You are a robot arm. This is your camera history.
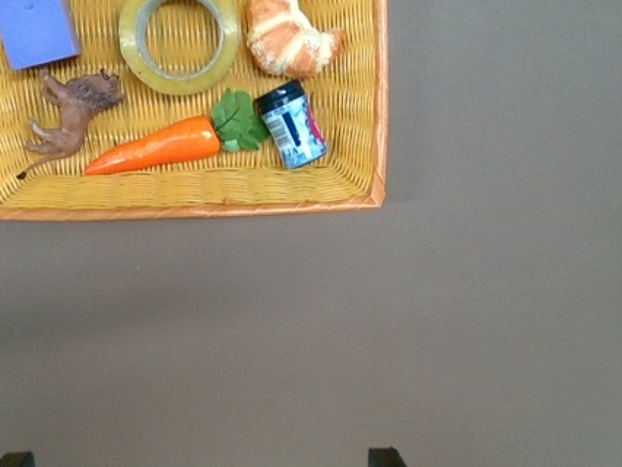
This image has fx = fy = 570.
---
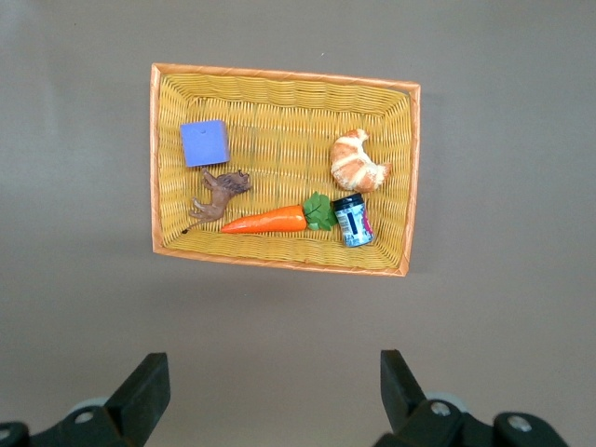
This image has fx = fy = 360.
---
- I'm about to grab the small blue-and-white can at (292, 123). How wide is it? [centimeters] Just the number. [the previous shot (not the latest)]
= 4.3
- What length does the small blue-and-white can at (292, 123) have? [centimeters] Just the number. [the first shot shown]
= 7.8
